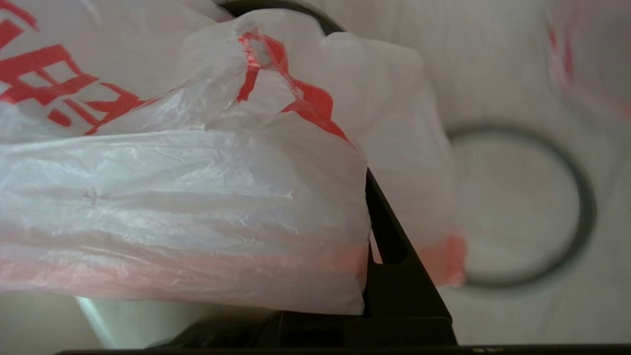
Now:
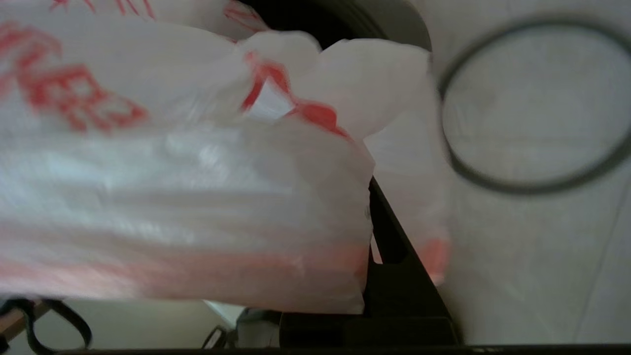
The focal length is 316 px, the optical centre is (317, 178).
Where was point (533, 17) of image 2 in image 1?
[506, 120]
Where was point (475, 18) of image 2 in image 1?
[456, 106]
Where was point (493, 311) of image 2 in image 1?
out of view
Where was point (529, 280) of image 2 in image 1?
out of view
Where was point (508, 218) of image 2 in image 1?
[448, 305]
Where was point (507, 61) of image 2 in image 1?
[476, 153]
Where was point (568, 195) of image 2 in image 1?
[508, 295]
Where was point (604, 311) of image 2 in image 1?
out of view
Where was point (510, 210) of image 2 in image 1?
[451, 297]
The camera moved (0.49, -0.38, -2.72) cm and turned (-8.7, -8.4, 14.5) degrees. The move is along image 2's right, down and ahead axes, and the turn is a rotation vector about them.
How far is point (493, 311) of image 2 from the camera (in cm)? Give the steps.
Same point in image 1: out of view, so can't triangulate
Depth ≈ 63.1 cm
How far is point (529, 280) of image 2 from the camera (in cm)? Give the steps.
Same point in image 1: out of view, so can't triangulate
Depth ≈ 55.8 cm
